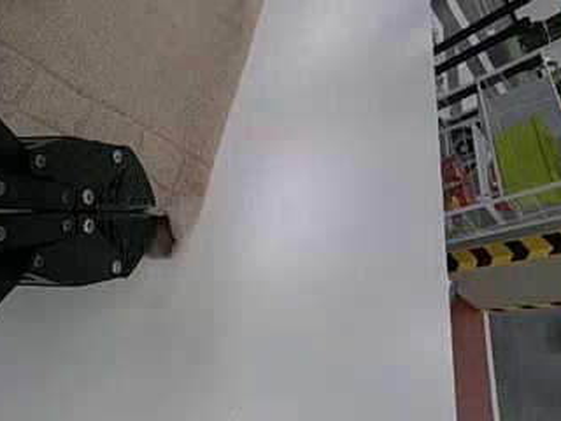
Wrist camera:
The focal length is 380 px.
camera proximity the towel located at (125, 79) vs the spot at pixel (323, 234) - the towel located at (125, 79)
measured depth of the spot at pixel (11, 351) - 16.7 centimetres
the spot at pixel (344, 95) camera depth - 45.3 centimetres
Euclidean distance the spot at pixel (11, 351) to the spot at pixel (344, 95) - 39.9 centimetres
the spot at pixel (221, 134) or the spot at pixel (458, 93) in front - the spot at pixel (221, 134)
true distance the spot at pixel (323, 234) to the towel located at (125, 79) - 20.5 centimetres
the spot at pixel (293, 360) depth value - 28.2 centimetres
